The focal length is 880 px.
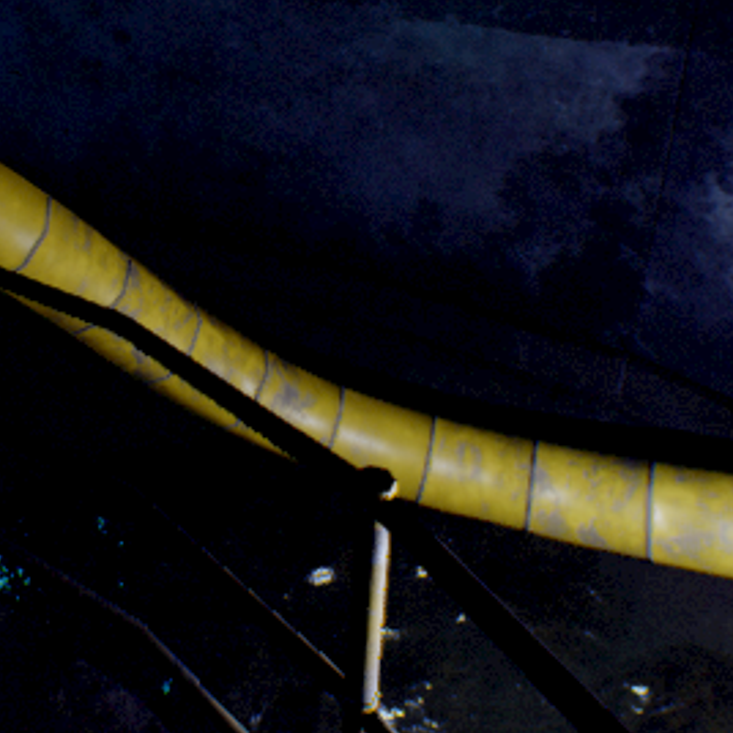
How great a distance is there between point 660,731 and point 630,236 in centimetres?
206

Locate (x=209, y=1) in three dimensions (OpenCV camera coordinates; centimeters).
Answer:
(-89, -209, 464)

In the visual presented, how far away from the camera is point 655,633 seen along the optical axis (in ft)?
13.6

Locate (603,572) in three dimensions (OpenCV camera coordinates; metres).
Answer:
(0.97, 0.82, 4.34)

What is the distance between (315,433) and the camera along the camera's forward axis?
13.5 ft

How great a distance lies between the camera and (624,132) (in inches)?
166

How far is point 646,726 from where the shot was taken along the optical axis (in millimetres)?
3706

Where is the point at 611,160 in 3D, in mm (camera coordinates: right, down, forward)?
(1135, -1016, 4312)

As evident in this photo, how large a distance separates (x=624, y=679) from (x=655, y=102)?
2.37m

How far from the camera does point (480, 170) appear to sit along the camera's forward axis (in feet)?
15.2

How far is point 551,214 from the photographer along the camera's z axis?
4596 mm

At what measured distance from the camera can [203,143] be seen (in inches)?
204

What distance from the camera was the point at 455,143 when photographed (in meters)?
4.62

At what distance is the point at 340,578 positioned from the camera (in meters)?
4.05

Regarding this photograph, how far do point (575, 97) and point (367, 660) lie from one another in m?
3.21
